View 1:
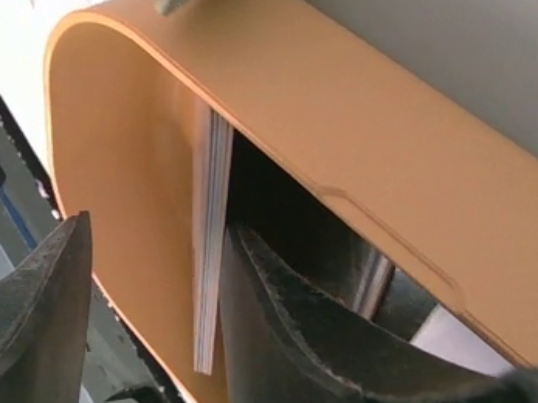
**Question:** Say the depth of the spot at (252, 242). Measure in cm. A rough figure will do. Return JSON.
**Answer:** {"answer_cm": 13}

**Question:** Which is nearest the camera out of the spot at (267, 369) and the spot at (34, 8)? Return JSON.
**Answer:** {"answer": "spot at (267, 369)"}

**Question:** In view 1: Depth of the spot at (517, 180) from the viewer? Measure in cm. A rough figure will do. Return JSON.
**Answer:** {"answer_cm": 12}

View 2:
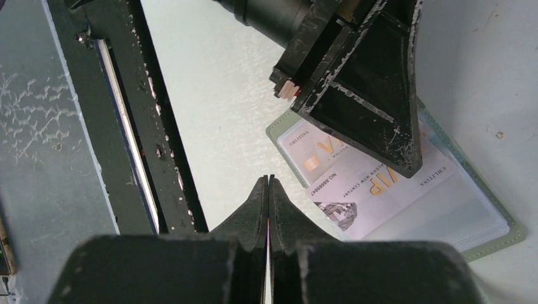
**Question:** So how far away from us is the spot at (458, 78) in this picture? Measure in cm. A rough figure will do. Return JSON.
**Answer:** {"answer_cm": 17}

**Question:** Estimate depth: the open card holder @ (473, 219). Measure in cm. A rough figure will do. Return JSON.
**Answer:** {"answer_cm": 17}

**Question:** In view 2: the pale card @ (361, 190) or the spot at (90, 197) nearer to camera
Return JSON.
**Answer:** {"answer": "pale card @ (361, 190)"}

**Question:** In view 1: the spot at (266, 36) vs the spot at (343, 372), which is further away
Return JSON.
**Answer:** {"answer": "spot at (266, 36)"}

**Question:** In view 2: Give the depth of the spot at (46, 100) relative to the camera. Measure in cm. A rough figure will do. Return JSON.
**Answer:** {"answer_cm": 35}

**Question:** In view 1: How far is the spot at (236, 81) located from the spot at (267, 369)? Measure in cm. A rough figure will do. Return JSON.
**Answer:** {"answer_cm": 5}

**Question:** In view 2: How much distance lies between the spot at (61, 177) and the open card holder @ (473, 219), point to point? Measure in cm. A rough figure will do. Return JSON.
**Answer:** {"answer_cm": 45}

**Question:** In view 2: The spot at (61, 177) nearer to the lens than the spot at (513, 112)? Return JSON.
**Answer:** {"answer": false}

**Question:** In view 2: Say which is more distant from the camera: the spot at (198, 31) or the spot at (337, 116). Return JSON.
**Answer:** {"answer": "spot at (198, 31)"}

